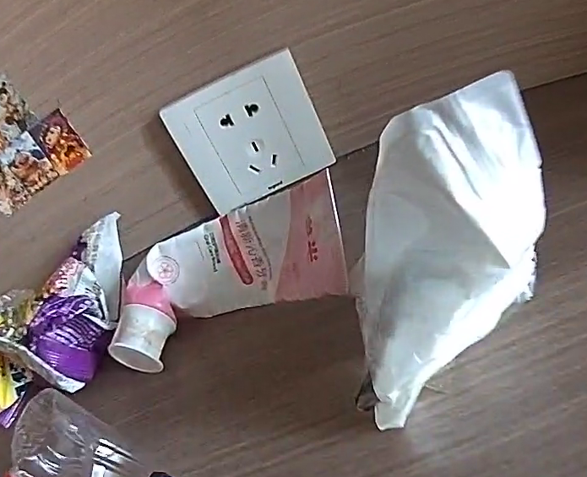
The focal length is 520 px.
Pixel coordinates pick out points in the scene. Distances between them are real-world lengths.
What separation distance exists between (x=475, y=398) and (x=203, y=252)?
0.150m

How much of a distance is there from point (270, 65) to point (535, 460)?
0.819 ft

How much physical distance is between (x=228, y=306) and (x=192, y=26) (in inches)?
6.42

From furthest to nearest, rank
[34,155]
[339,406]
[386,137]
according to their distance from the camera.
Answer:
[34,155]
[339,406]
[386,137]

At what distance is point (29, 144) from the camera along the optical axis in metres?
0.309

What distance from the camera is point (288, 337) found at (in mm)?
236

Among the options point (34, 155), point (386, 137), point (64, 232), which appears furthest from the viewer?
point (64, 232)

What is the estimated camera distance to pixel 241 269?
25.6 centimetres

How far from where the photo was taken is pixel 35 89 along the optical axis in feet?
0.953

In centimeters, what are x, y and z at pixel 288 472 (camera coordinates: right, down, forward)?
(-0.4, 8.7, 18.1)

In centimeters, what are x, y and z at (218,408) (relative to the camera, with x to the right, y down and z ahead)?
(-3.5, 7.4, 22.1)

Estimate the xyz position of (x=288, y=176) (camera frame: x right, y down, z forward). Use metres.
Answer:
(-0.004, -0.041, 0.338)

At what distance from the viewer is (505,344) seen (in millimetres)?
183

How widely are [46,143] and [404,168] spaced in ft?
0.890

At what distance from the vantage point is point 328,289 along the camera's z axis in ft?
0.671

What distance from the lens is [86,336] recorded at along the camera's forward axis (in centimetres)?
26.5

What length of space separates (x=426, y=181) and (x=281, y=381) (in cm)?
12.6

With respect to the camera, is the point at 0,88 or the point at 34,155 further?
the point at 34,155

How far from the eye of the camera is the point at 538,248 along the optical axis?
212mm

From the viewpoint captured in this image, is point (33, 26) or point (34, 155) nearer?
point (33, 26)

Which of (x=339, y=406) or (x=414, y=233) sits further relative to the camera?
(x=339, y=406)

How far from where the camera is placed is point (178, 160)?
0.333 metres

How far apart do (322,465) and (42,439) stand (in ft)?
0.401
